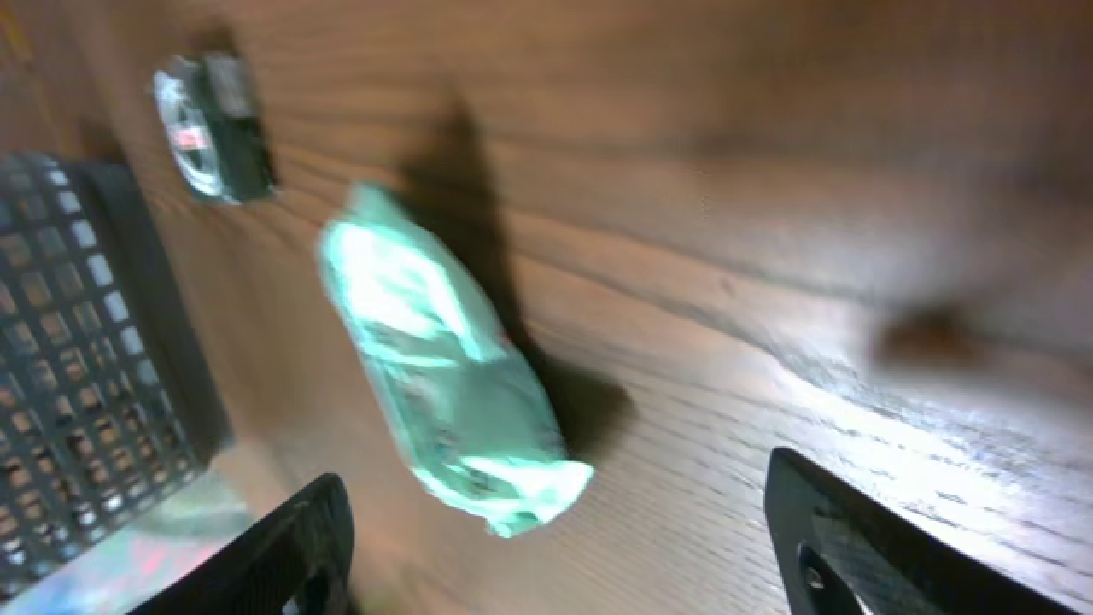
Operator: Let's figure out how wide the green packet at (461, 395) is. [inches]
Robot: 1.7 in
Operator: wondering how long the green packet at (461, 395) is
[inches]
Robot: 4.2 in
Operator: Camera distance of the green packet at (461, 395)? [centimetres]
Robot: 15.8 cm
